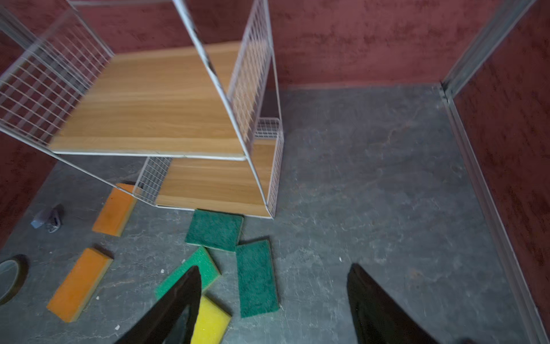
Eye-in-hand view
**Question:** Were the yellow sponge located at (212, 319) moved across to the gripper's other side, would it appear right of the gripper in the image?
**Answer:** yes

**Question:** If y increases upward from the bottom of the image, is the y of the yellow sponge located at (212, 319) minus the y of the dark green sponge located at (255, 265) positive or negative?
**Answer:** negative

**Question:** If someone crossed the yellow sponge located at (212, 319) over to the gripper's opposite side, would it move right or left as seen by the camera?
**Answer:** right

